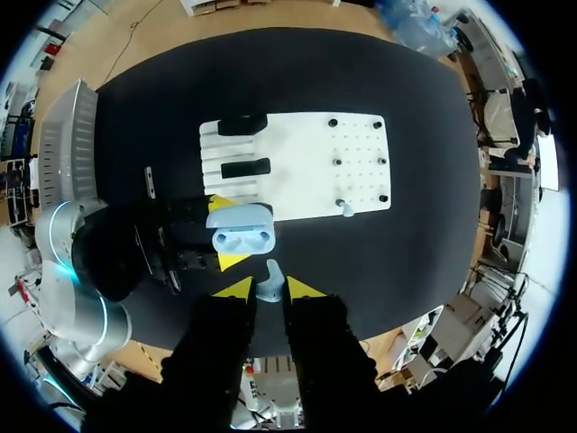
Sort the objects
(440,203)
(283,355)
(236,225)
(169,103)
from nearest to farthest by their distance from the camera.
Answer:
(236,225), (169,103), (440,203), (283,355)

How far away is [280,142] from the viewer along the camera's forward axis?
25.8 centimetres

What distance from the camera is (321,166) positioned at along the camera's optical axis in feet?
0.875

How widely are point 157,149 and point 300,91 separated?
24.4 centimetres

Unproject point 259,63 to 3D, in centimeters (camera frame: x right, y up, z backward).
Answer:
(-2.9, 23.5, -23.8)

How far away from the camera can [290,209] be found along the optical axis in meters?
0.277

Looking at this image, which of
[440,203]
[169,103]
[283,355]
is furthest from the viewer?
[283,355]

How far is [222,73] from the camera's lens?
0.782 ft

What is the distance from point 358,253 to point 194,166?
11.88 inches

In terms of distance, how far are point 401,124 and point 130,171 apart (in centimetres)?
48.9

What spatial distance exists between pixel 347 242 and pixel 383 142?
0.579ft

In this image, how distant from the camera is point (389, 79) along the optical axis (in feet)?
0.813

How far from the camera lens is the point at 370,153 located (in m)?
0.267

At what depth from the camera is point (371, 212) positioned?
0.948ft

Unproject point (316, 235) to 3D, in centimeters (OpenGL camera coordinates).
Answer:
(6.2, -4.0, -29.1)

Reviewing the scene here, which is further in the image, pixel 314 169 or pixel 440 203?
pixel 440 203

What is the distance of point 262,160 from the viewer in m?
0.230

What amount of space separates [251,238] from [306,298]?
69 millimetres

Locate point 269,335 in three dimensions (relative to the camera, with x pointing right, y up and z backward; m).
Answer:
(-0.016, -0.251, -0.325)

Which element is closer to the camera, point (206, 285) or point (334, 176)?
point (334, 176)

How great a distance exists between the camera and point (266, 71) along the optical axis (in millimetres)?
242

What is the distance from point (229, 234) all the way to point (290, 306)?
0.076 m

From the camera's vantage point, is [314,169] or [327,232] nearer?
[314,169]
